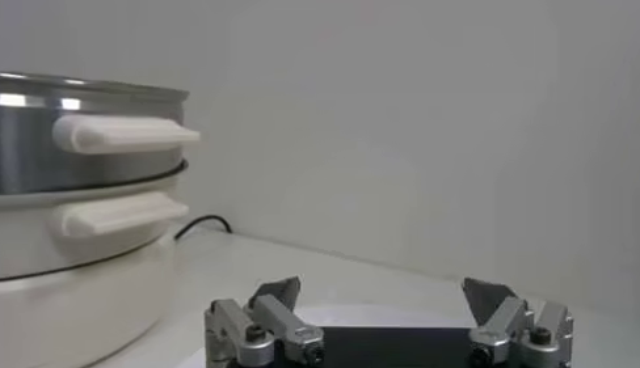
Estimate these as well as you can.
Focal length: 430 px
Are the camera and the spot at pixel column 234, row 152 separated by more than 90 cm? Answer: no
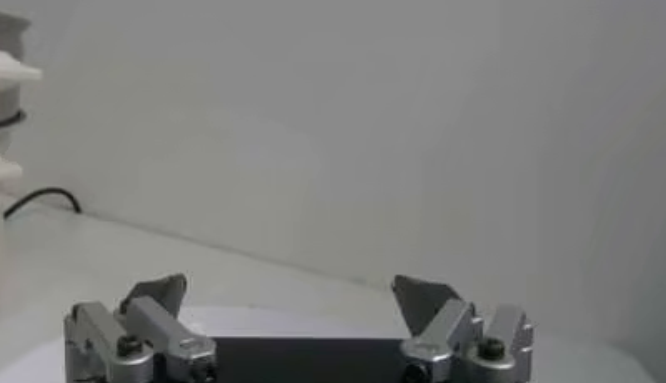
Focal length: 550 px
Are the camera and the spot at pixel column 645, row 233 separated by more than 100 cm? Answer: no
